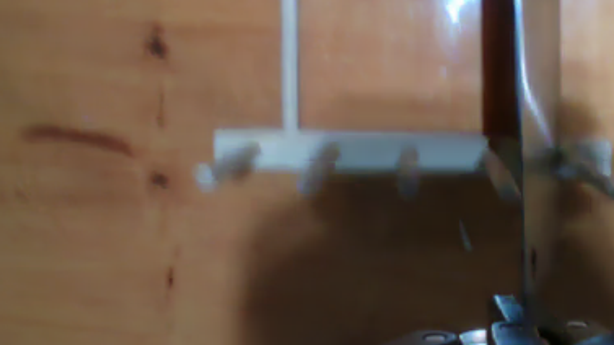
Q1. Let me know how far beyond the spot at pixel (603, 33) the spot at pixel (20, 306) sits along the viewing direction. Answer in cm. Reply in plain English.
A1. 8.1 cm behind.

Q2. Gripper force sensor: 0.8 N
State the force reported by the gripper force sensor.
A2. The gripper force sensor reads 0.8 N.

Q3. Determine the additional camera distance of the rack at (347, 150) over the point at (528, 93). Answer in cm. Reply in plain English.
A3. The rack at (347, 150) sits 9.9 cm further back.

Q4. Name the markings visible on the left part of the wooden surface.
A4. Dark knots and a brown streak

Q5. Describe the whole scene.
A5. A blurry view shows a pale wooden surface with a long white bar across it, and a row of short pegs or hooks sticks out from the bar. A thin white strip meets the bar from above, and a dark shadow falls below it. On the right is a tall, shiny upright piece, with metallic parts at the bottom edge.

